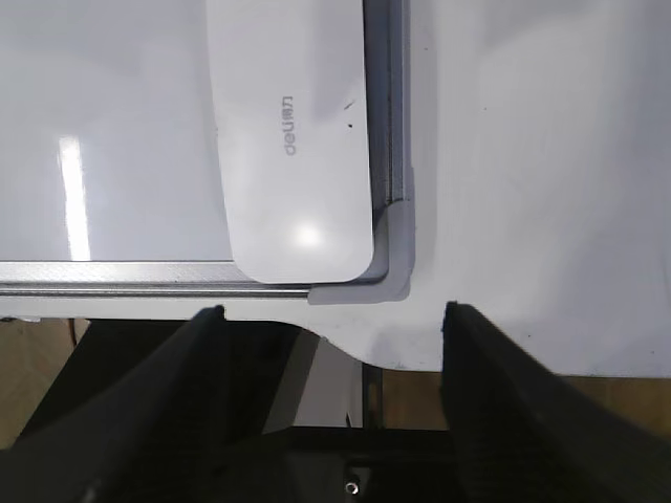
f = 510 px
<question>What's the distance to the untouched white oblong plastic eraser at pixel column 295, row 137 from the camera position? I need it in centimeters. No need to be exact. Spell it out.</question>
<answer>twenty centimetres</answer>
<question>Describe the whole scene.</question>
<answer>A white oblong item with rounded corners and a deli logo lies at the edge of a board with a metallic frame and a grey corner piece. The board rests on a white surface, with a brown floor visible beyond its edge. Blurry black gripper fingers reach in from the bottom of the photo.</answer>
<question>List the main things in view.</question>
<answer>White oblong deli item, framed board, white surface, black gripper fingers</answer>
